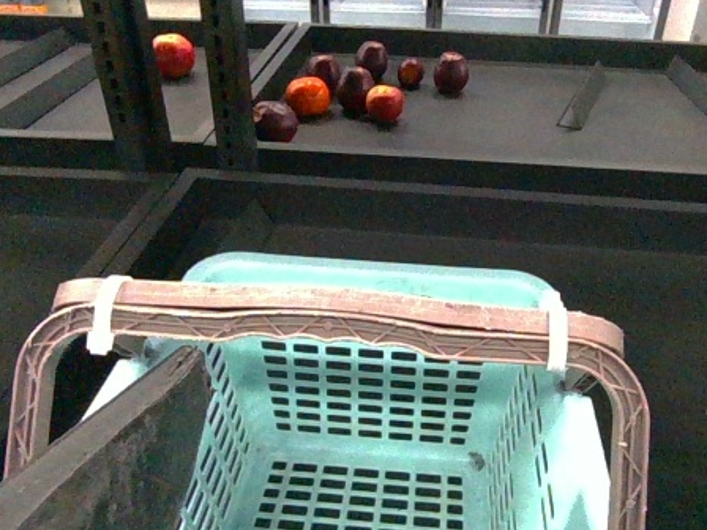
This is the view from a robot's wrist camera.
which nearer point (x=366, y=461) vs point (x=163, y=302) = point (x=163, y=302)
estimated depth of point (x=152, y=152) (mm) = 931
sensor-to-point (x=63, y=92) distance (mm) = 1381
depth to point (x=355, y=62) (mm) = 1488
